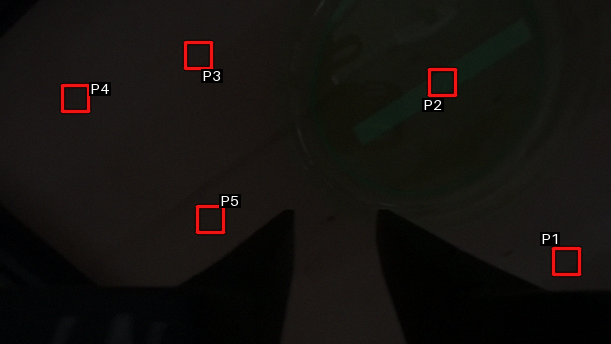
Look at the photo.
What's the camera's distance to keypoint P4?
About 147 mm.
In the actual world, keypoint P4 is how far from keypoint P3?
About 63 mm.
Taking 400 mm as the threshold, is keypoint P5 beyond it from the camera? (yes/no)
No.
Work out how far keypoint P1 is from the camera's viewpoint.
About 196 mm.
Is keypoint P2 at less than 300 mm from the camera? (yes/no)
Yes.
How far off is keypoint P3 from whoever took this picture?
About 144 mm.
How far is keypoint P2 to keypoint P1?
About 148 mm.
